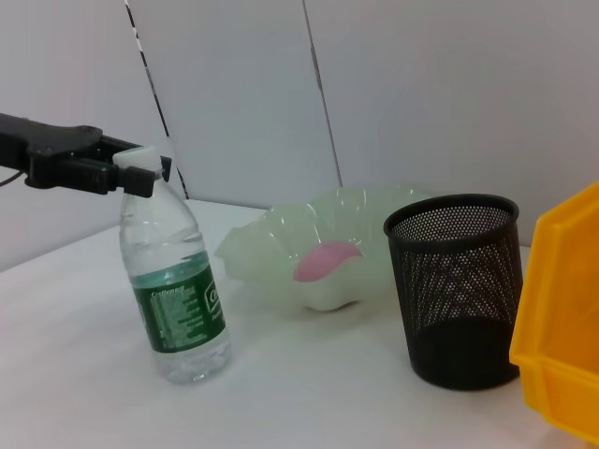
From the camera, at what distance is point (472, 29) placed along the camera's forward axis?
49.7 cm

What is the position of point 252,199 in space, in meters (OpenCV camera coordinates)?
(-0.080, -0.039, 0.848)

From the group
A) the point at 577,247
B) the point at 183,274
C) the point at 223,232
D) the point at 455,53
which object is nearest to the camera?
the point at 577,247

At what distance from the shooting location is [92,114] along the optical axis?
869mm

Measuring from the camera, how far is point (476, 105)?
1.708 feet

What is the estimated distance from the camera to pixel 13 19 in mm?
779

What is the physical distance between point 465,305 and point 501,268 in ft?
0.099

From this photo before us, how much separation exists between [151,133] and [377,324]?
616 millimetres

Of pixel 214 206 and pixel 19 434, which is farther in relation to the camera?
pixel 214 206

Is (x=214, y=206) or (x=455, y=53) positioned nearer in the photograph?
(x=455, y=53)

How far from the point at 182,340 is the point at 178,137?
57.6 centimetres

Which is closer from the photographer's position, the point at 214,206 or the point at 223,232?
the point at 223,232

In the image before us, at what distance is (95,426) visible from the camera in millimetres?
414

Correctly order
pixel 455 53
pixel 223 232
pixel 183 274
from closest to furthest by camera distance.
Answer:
pixel 183 274 → pixel 455 53 → pixel 223 232

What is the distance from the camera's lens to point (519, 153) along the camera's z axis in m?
0.510

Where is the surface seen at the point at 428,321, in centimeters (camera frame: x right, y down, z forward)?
(7.7, 6.0, 35.8)

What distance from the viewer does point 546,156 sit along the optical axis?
1.618 feet

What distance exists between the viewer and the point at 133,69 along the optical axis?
903 mm

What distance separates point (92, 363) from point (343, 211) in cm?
29.4

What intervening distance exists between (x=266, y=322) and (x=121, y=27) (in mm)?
596

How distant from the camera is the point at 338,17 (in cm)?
59.8

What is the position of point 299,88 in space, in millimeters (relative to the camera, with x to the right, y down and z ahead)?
(-7, -166, 683)

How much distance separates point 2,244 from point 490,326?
0.716m
